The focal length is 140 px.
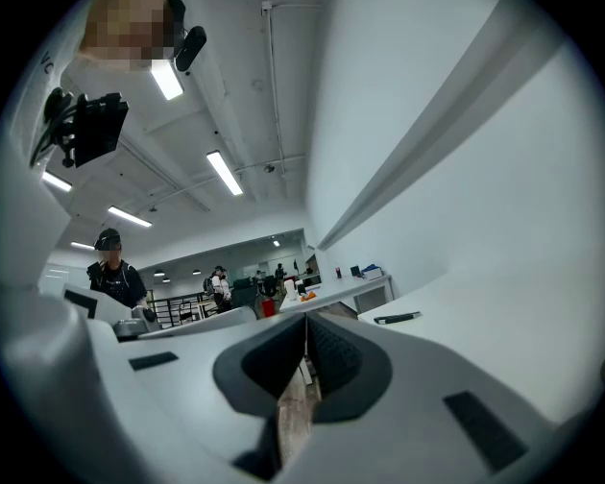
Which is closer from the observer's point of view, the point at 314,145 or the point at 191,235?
the point at 314,145

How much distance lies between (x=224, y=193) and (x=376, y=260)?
13.362 ft

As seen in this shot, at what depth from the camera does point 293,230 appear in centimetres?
407.9

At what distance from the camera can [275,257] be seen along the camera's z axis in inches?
196.99

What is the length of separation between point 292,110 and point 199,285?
224.55 inches

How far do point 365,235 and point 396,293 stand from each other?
2.222 ft

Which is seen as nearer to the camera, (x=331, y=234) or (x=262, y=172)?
(x=331, y=234)

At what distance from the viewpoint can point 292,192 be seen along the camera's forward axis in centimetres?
402.6

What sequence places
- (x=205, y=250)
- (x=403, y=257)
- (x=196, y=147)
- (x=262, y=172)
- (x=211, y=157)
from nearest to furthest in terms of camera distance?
(x=403, y=257) < (x=211, y=157) < (x=196, y=147) < (x=262, y=172) < (x=205, y=250)

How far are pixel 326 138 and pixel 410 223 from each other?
4.391ft

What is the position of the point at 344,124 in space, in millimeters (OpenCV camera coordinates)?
(361, -1025, 1023)

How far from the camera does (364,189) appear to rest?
1.08m

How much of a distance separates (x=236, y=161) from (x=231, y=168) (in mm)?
316

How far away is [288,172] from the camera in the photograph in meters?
3.14

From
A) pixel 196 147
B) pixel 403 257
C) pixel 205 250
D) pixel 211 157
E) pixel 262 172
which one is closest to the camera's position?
pixel 403 257

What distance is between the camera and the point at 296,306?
1115 millimetres

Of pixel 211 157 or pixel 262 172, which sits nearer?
pixel 211 157

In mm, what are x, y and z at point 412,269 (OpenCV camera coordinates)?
(807, 204, 903)

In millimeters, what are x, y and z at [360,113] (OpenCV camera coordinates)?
(409, -908, 777)

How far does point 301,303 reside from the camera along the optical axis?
1125 mm

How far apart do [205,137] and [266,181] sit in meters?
1.71

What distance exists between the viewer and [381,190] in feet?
3.50

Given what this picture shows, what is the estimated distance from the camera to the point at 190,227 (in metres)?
3.87
